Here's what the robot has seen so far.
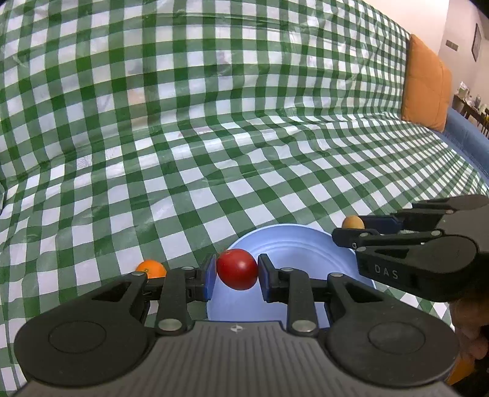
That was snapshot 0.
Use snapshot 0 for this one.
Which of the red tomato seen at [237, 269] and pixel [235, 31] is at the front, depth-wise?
red tomato seen at [237, 269]
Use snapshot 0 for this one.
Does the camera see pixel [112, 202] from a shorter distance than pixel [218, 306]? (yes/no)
No.
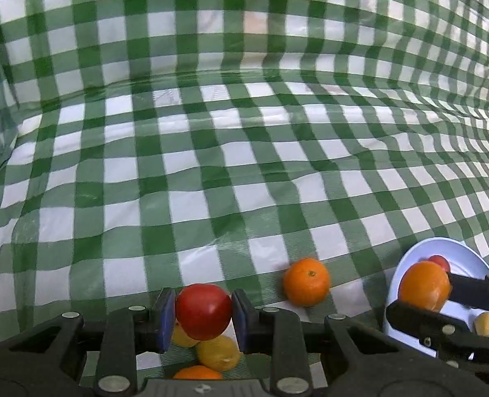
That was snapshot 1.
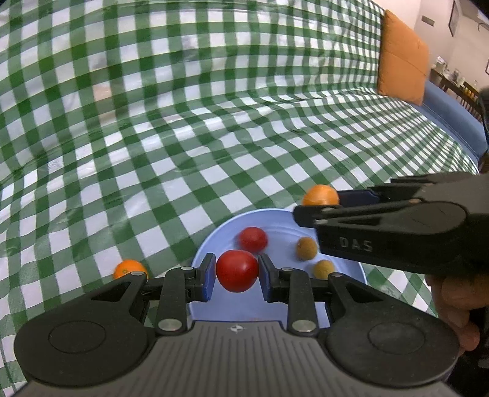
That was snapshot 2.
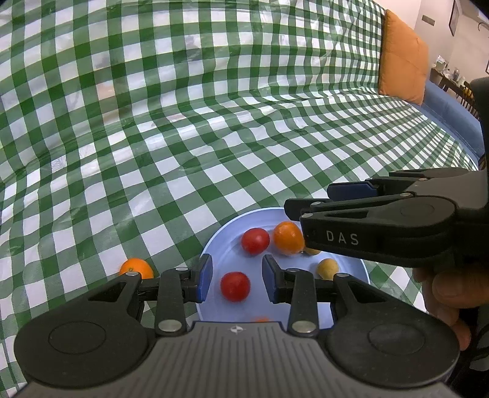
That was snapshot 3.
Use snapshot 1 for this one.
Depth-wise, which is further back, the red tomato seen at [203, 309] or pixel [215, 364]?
pixel [215, 364]
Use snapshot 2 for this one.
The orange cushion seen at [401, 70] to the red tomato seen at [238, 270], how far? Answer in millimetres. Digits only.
1162
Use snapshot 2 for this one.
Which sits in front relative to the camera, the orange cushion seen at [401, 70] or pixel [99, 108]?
pixel [99, 108]
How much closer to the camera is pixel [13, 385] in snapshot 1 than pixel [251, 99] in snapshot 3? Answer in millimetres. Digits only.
463
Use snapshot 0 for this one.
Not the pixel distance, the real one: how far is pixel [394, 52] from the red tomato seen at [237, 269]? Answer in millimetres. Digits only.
1032
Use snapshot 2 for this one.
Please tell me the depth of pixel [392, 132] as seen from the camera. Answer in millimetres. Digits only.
557
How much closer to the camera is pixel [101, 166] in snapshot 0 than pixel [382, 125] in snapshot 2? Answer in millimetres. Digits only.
216
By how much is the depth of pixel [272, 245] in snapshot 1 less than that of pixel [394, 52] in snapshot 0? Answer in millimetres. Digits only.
338
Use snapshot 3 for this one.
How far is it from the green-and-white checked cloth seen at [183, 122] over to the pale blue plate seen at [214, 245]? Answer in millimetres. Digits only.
268
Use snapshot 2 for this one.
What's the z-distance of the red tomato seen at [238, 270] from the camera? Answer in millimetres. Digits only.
141
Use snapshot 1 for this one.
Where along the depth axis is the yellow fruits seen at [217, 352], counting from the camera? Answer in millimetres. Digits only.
184
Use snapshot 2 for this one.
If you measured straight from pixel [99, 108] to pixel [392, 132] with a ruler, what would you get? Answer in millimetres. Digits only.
768
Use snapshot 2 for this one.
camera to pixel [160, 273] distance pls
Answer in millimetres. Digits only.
241
